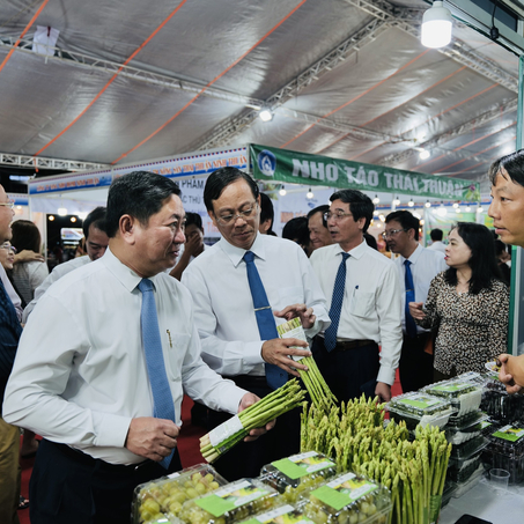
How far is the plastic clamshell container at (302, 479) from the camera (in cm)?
119.1
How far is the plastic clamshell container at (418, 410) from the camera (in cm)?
164.7
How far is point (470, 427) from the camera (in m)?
1.69
